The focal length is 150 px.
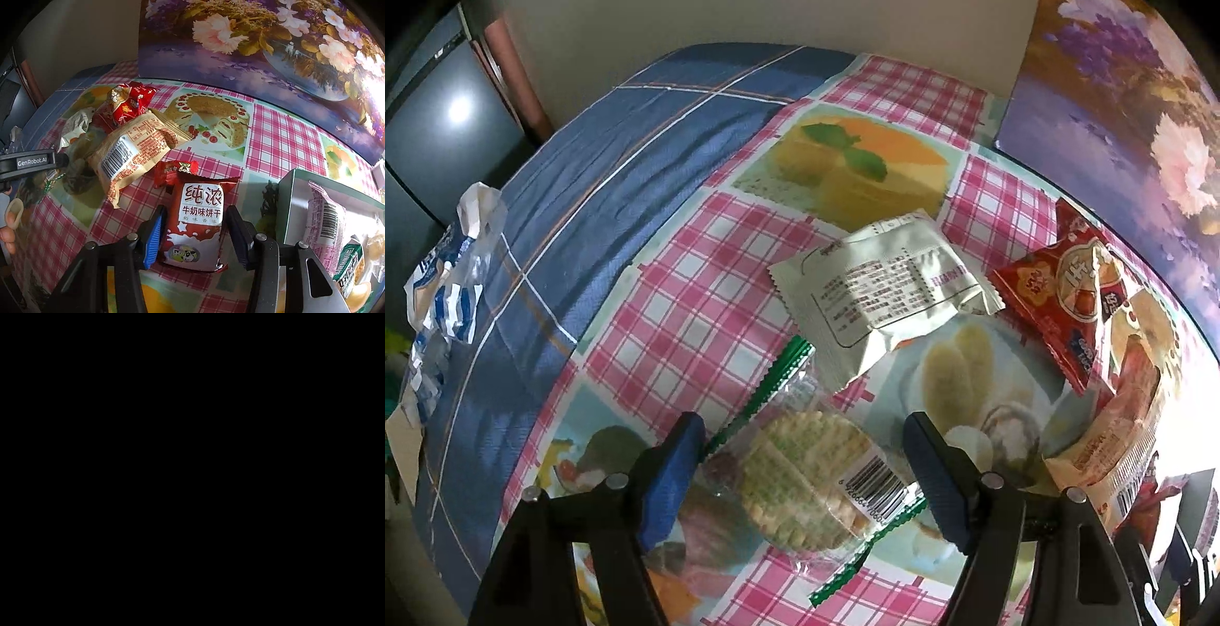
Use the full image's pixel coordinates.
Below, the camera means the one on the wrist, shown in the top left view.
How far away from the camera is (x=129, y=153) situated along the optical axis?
0.118m

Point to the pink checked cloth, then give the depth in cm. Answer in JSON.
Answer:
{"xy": [277, 145], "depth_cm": 16.2}

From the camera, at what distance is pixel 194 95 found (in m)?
0.205

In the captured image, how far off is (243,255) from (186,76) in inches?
10.40

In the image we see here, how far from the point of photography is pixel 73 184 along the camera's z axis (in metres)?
0.136

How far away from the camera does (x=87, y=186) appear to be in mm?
135

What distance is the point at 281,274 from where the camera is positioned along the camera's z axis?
90 mm

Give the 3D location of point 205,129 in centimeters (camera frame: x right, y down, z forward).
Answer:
(1.2, -4.7, 17.1)

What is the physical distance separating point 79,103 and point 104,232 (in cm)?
28.7

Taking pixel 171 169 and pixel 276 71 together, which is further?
pixel 276 71

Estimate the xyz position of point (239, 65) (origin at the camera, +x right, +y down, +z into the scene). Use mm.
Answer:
(70, -162, 181)

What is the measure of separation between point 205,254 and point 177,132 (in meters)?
0.108

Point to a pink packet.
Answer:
(323, 221)

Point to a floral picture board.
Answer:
(264, 48)

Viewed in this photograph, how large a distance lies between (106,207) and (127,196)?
0.027 metres

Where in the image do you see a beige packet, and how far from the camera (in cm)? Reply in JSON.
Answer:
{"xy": [135, 154], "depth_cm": 12.1}

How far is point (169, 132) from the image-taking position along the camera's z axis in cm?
12.9

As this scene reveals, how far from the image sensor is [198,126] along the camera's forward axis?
0.174 metres

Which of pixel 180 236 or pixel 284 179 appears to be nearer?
pixel 180 236

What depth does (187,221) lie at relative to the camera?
98 mm
